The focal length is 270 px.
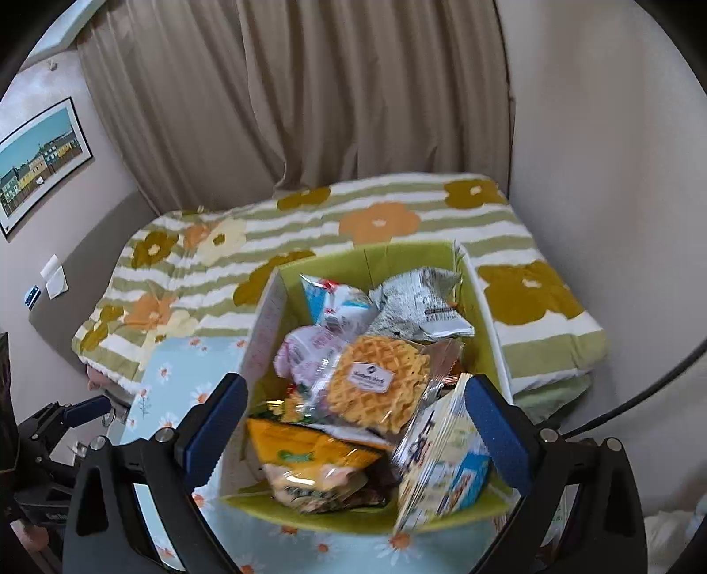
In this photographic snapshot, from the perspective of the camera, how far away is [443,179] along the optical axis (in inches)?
42.69

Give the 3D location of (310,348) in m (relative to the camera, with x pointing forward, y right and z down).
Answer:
(0.284, -0.048, 0.050)

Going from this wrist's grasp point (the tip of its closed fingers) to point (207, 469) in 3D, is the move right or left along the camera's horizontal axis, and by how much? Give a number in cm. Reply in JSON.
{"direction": "left", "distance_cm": 5.2}

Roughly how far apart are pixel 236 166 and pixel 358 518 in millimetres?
1629

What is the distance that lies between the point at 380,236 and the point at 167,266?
100.9cm

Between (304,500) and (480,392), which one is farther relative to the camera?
(304,500)

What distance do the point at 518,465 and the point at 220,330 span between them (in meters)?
0.802

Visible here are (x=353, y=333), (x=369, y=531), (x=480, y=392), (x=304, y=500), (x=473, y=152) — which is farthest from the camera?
(x=473, y=152)

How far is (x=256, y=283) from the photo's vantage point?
864 mm

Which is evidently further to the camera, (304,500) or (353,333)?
(353,333)

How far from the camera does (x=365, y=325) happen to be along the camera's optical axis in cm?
28.4

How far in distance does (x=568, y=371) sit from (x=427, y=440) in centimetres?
45.2

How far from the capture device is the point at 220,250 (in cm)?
107.4

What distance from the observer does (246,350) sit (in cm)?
28.2

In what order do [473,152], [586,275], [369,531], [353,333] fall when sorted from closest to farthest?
[369,531], [353,333], [586,275], [473,152]

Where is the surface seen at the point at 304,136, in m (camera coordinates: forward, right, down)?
(1.152, -0.254, -0.823)

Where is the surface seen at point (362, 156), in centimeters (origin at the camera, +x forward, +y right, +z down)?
(122.6, 3.7, -73.0)

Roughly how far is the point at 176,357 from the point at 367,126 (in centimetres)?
121.2

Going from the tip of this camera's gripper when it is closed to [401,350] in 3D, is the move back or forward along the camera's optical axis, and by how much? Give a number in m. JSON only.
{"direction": "forward", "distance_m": 0.093}

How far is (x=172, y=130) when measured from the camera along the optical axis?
3.556 feet

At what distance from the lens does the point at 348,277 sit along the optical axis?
379mm

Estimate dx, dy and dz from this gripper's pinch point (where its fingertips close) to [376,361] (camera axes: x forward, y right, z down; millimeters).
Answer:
(96, 17, 14)

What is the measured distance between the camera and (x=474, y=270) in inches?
11.14

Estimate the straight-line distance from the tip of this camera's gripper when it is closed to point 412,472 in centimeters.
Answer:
9.3

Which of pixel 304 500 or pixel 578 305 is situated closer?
pixel 304 500

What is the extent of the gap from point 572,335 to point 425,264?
369 mm

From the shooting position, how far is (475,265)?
69.6 centimetres
